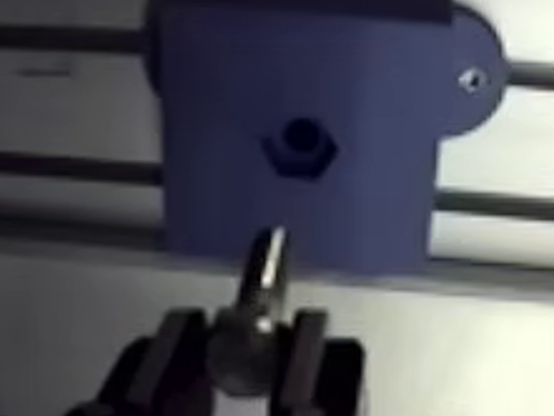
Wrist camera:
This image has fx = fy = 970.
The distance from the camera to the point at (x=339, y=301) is 13.7 inches.
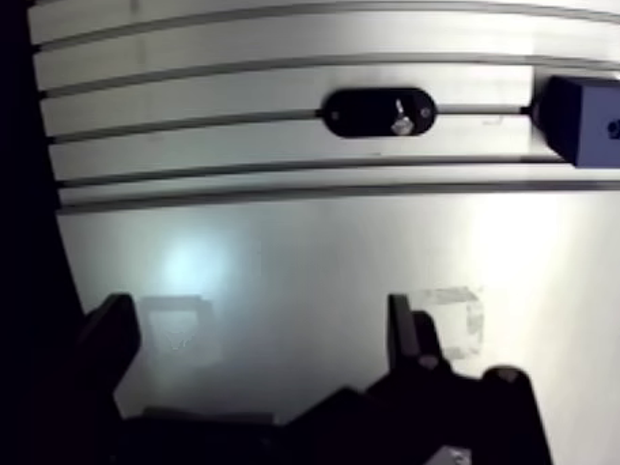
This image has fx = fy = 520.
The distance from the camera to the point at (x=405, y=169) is 19.6 inches.
